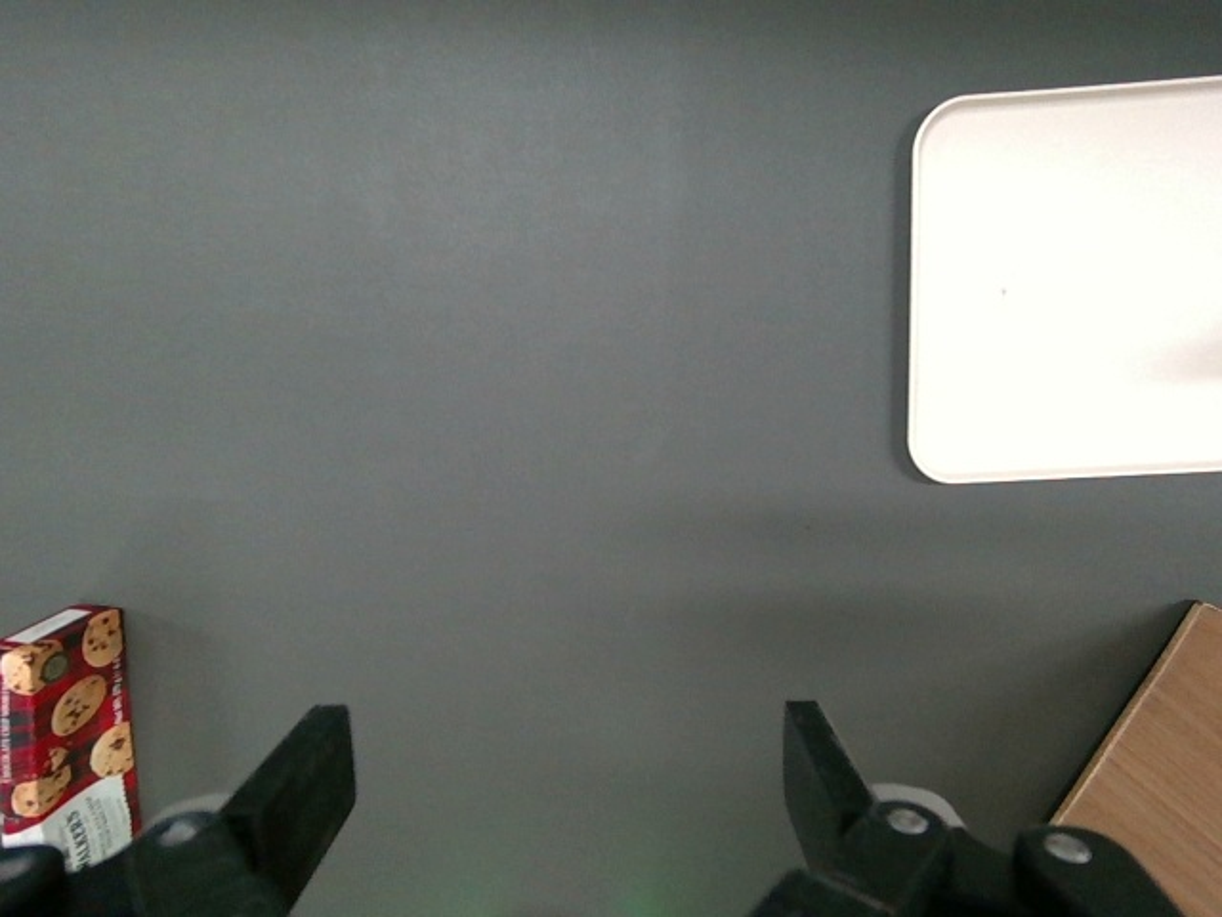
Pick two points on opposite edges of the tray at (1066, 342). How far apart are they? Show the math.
True size: about 26.6 cm
Opposite edges: (1065, 90), (1065, 476)
Apparent size = 476 - 90 = 386 px
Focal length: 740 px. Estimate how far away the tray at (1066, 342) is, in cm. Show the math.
Distance from the camera = focal length * true size / apparent size = 740 * 26.6 / 386 = 51.0 cm
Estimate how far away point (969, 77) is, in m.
0.50
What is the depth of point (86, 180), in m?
0.54
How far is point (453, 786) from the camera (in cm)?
62.8
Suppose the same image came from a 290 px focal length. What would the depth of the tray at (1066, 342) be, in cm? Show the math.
Distance from the camera = focal length * true size / apparent size = 290 * 26.6 / 386 = 20.0 cm
